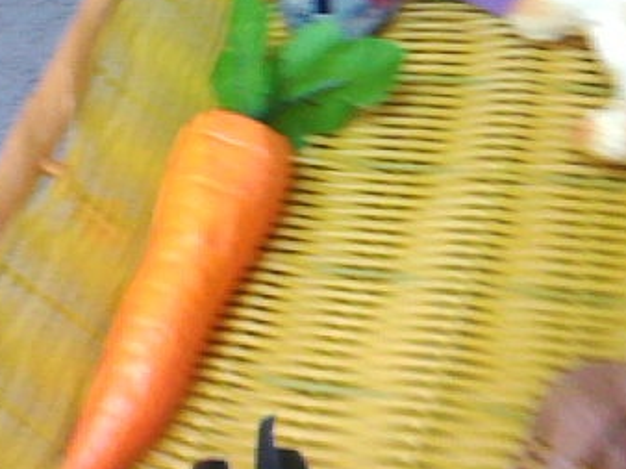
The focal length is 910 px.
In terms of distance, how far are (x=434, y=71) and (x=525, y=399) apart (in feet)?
0.464

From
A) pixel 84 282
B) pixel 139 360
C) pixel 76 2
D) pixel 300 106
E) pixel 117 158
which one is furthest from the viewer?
pixel 76 2

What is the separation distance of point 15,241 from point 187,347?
6.2 centimetres

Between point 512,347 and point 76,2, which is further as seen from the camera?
point 76,2

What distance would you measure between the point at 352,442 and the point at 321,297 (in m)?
0.054

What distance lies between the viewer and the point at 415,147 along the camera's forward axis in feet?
1.139

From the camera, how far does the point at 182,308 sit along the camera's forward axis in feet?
0.918

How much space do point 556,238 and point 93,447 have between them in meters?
0.170

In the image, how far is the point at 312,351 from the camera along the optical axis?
29.9 cm

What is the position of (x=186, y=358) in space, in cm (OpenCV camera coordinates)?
(-3.9, 3.8, 27.9)

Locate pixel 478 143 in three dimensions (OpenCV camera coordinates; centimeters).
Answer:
(6.1, -3.3, 34.6)

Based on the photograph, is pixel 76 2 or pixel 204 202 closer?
pixel 204 202

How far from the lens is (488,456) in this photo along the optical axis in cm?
27.5

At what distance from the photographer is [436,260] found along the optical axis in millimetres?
317

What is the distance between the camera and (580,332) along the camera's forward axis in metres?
0.298

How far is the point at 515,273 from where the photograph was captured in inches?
12.32

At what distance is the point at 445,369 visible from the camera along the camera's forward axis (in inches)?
11.46

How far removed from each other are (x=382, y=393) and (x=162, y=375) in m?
0.070

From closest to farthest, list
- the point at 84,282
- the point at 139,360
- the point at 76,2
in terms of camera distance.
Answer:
the point at 139,360 < the point at 84,282 < the point at 76,2

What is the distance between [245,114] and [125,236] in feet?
0.198

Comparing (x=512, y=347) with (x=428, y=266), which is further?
(x=428, y=266)

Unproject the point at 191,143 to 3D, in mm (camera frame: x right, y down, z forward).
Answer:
(-41, -31, 307)

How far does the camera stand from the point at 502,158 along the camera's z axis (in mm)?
341
